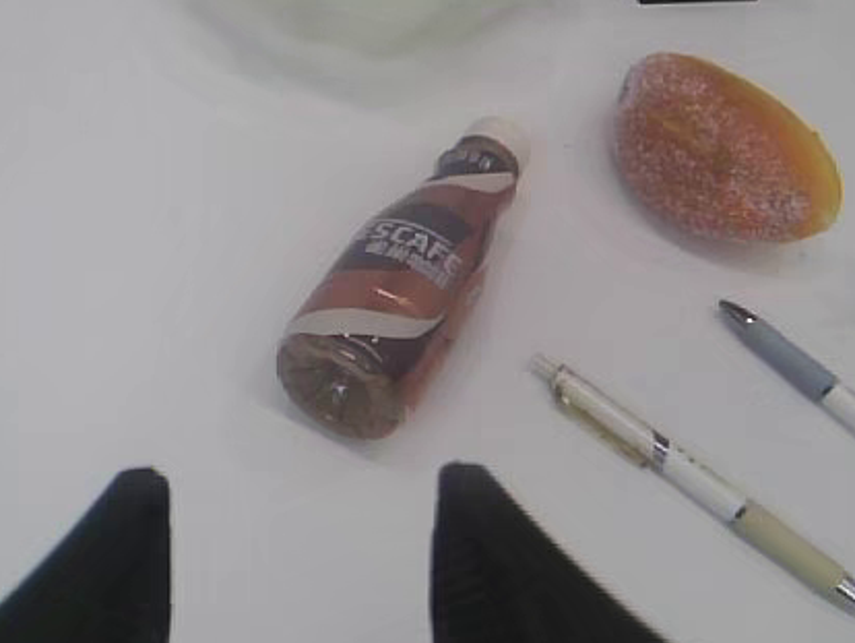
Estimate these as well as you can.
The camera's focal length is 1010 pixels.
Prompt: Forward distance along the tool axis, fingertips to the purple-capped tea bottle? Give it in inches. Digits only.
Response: not in frame

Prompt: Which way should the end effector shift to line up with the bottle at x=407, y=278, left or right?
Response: right

